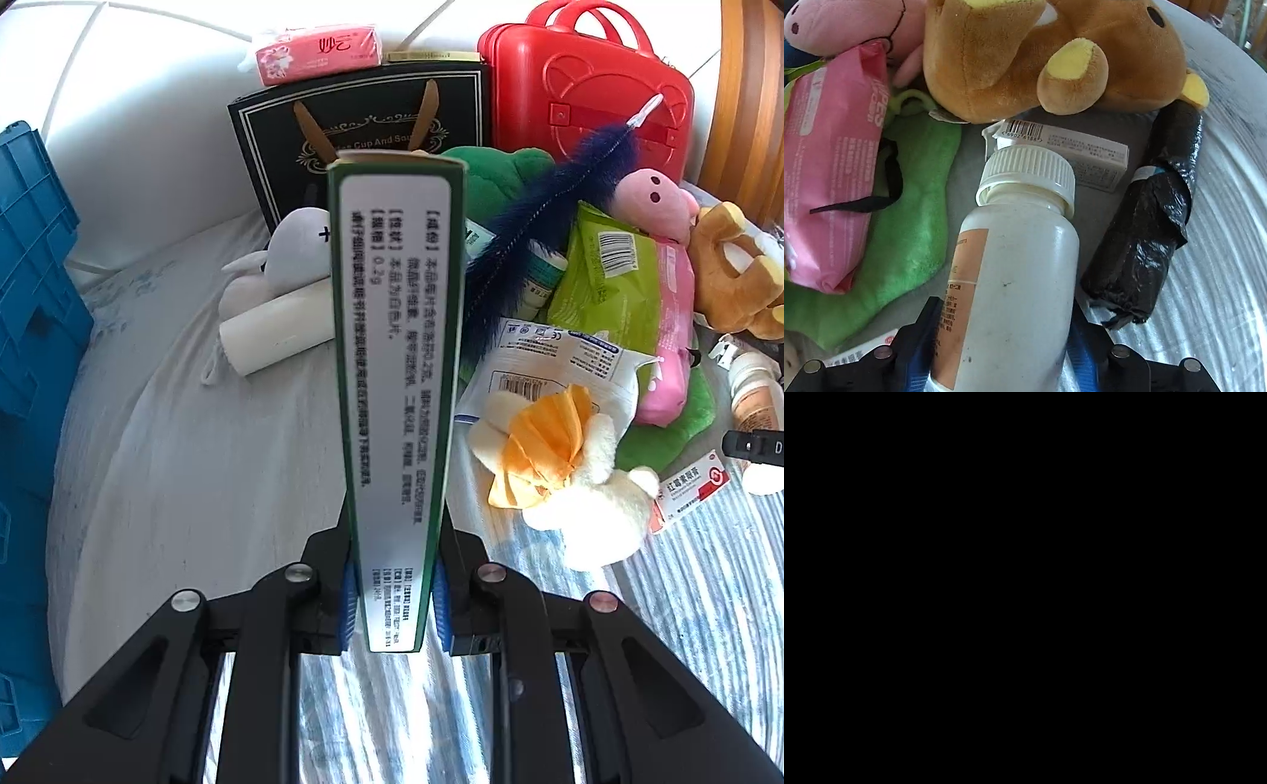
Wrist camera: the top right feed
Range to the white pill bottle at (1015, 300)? The depth is 7.6 cm.
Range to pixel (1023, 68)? The depth is 9.8 cm.
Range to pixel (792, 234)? The depth is 8.6 cm.
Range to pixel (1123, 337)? The depth is 11.0 cm.
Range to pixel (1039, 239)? The depth is 8.6 cm.
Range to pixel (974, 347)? The depth is 6.8 cm.
